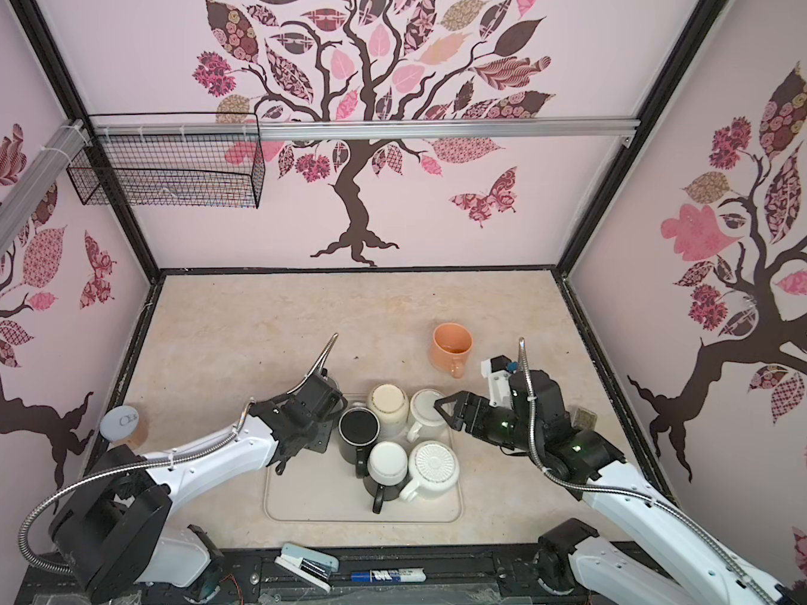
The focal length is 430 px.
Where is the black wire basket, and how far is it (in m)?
(138, 160), 0.973 m
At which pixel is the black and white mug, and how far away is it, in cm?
(387, 465), 78.7 cm
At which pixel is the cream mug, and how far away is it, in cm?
(390, 400), 87.5 cm
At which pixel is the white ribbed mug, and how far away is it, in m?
(434, 465), 0.798 m
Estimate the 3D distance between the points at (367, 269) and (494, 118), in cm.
50.2
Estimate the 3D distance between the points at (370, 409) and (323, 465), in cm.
15.1
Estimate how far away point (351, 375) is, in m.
1.03
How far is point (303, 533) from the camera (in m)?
0.81
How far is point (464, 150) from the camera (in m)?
1.02
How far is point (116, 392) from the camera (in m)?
1.05
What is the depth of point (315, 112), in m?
0.94
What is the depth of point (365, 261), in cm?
126.4
